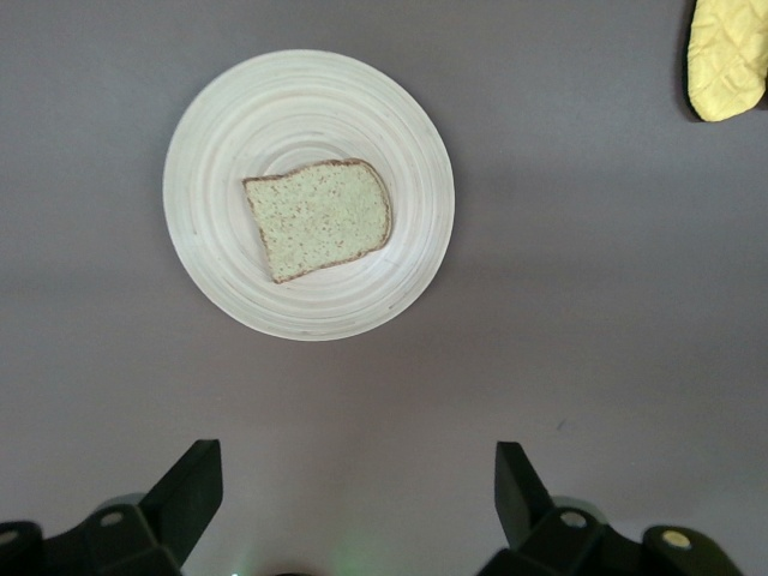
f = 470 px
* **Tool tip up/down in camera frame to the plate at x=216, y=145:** up
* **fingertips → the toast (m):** 0.376
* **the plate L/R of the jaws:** left
